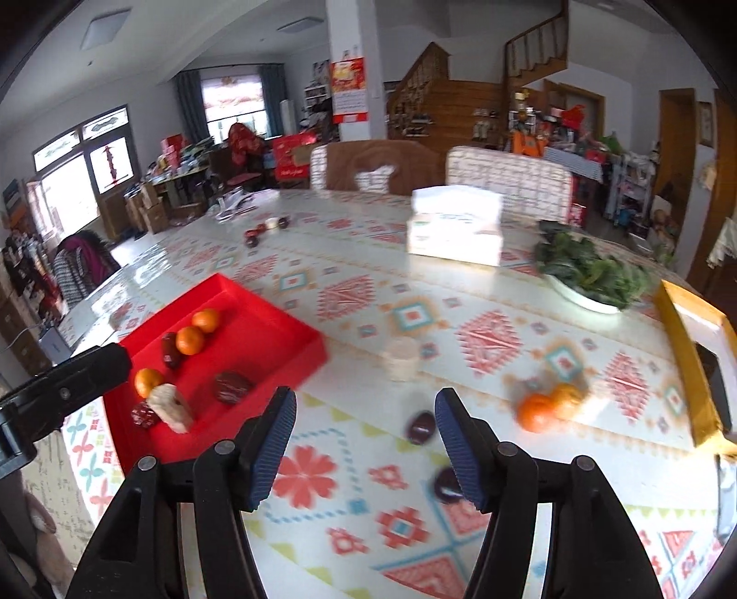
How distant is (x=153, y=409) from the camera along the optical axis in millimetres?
197

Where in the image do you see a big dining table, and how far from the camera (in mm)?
(461, 295), 351 mm

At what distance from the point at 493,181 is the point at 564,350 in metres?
0.694

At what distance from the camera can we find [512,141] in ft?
6.107

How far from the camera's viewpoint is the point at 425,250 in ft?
1.375

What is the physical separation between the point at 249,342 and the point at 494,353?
274 mm

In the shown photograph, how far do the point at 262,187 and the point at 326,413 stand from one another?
3735 millimetres

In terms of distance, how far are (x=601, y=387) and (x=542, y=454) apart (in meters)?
0.084

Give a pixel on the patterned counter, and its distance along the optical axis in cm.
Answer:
(488, 341), 28.6 cm

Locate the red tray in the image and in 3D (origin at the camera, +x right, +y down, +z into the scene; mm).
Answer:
(258, 332), at (-127, 17, 323)

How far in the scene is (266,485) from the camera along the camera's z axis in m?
0.072

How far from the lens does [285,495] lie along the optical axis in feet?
0.596

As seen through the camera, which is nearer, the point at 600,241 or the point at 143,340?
the point at 143,340

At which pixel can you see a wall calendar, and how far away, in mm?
(349, 90), 1993 mm

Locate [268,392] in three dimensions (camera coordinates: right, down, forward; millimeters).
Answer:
(-82, 64, 227)

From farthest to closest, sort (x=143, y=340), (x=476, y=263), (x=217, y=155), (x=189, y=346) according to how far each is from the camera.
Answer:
(x=217, y=155) → (x=476, y=263) → (x=143, y=340) → (x=189, y=346)

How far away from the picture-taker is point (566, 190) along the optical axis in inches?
25.77

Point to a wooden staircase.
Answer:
(530, 60)

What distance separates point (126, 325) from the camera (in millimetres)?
368

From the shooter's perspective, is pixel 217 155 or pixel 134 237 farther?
pixel 134 237

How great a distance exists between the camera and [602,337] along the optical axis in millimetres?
267

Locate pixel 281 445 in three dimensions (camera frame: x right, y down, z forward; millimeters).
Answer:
(-30, 46, 91)
